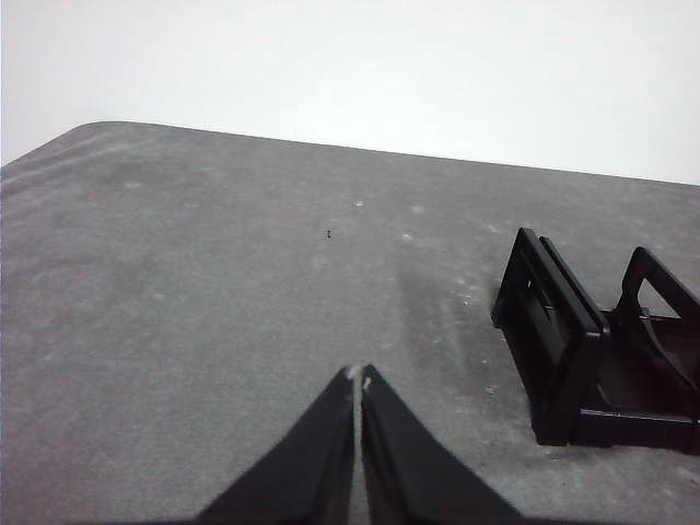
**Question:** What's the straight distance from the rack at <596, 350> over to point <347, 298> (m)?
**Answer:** 0.187 m.

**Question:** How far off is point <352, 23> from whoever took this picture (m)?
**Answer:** 0.632 m.

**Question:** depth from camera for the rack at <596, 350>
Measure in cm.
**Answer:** 24.6 cm.

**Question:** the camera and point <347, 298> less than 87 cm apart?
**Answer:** Yes.

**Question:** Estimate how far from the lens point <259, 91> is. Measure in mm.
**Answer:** 681 mm.

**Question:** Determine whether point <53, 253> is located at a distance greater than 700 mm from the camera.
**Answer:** No.

